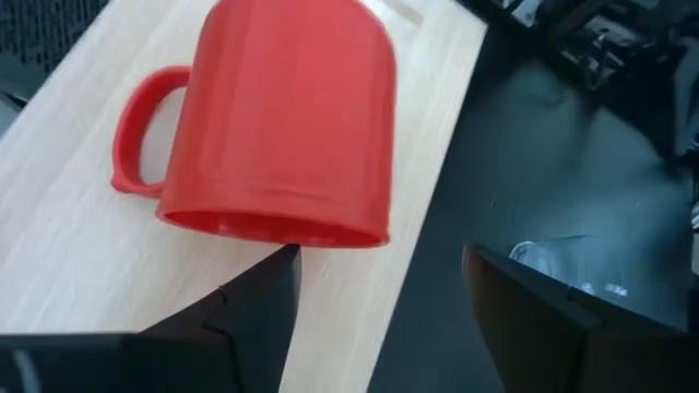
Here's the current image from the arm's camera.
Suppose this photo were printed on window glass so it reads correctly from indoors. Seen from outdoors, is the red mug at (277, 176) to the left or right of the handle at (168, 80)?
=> left
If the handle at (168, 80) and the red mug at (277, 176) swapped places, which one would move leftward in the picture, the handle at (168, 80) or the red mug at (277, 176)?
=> the red mug
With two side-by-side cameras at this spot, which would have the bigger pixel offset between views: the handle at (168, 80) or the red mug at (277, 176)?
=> the red mug
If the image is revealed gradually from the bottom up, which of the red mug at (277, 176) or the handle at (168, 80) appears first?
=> the red mug
